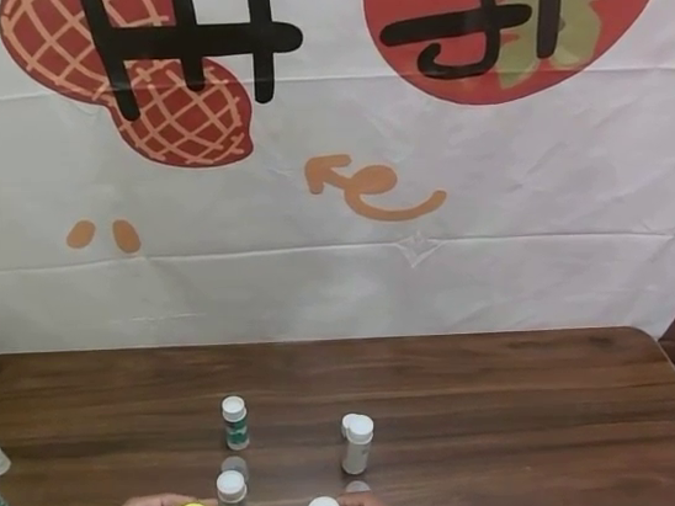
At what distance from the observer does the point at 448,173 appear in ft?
1.969

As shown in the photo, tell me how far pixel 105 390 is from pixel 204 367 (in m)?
0.118

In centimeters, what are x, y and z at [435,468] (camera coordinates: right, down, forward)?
(10.4, 25.6, 61.7)

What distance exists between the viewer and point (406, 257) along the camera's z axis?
0.674 meters

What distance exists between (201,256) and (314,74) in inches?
9.41

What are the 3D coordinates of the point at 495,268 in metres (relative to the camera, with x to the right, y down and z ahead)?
(0.183, 0.021, 0.702)

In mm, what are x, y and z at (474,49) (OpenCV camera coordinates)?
(112, -186, 517)

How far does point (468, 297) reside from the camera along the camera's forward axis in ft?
2.383

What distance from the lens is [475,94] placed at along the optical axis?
21.39 inches

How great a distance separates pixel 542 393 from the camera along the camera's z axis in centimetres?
70.3

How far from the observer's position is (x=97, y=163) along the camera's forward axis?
1.724ft

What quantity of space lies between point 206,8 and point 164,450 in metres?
0.469

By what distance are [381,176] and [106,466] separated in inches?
17.06

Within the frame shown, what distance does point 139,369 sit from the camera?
27.28 inches

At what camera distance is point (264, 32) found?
0.477 metres

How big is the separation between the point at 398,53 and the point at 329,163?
0.402ft

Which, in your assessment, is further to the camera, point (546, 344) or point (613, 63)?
point (546, 344)

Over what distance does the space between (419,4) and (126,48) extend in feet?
0.750

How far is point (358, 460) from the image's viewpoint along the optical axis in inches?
22.72
